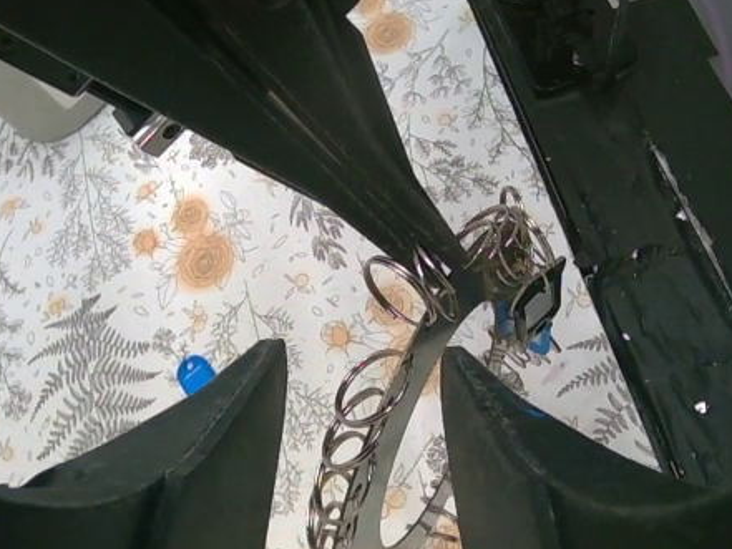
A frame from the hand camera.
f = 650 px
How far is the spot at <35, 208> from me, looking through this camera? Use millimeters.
527 mm.
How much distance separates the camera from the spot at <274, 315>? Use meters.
0.428 m.
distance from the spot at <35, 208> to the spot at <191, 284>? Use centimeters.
17.4 cm.
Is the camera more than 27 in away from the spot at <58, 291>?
No.
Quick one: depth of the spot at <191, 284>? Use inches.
17.9 in.
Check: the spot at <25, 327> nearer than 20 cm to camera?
No.
